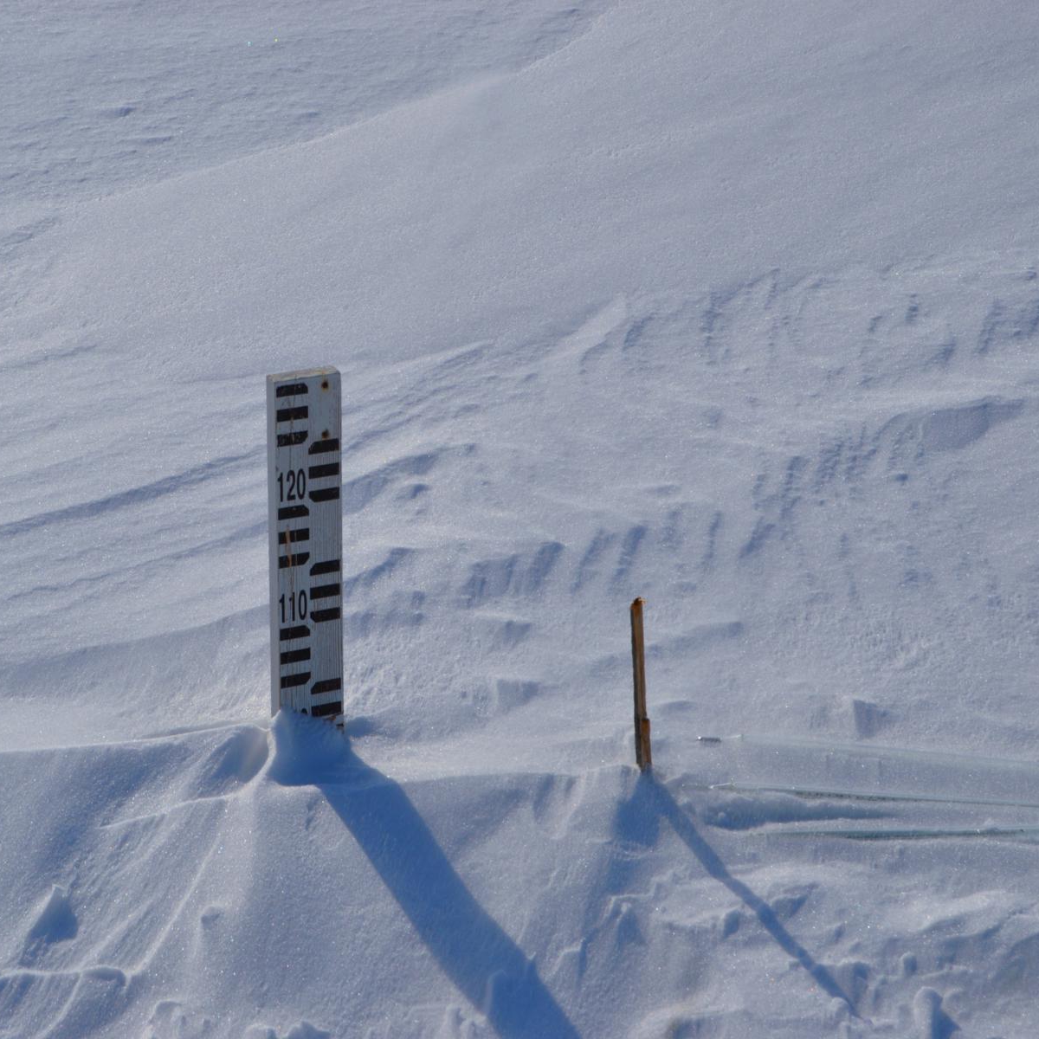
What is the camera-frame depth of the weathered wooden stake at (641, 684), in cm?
287.1
